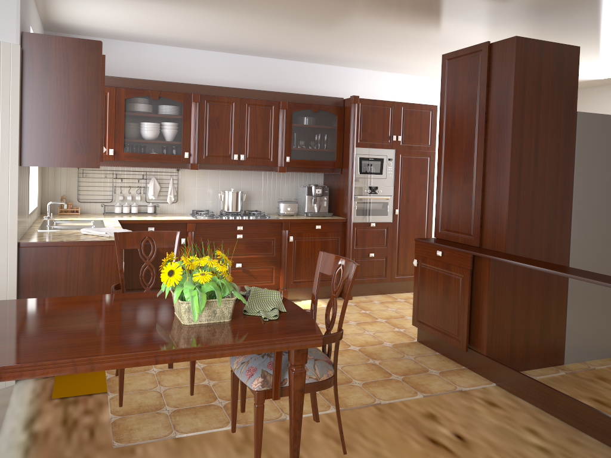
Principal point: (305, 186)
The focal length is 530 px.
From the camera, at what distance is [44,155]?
3.13 m

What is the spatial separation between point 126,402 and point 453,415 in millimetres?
1768

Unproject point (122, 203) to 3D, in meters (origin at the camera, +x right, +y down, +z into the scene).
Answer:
(-1.75, 0.15, 5.02)

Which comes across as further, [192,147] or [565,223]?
[192,147]

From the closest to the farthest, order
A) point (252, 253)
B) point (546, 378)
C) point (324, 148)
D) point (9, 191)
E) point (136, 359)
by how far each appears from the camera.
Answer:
point (136, 359), point (9, 191), point (546, 378), point (252, 253), point (324, 148)

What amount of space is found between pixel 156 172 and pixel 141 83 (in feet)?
2.95

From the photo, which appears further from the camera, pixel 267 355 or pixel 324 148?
pixel 324 148

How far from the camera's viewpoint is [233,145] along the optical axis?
4.95 m

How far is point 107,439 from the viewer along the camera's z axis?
249cm

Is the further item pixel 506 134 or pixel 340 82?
pixel 340 82

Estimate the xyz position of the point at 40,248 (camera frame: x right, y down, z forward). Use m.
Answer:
(-1.57, 0.36, 3.12)

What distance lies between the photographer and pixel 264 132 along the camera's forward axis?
5.06 meters

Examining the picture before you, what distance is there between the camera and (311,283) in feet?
17.0

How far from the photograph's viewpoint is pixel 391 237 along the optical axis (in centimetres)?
553

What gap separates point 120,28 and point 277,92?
59.3 inches

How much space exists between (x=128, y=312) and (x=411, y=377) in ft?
6.80

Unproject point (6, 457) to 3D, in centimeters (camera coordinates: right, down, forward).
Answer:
(-131, 118, 231)

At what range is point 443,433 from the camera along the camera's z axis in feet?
8.69

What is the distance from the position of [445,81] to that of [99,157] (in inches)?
98.7

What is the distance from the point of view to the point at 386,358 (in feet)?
12.0

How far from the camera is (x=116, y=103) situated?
4532mm

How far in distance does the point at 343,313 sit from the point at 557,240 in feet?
7.23

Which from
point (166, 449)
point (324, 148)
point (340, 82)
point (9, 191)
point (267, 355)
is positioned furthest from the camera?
point (340, 82)
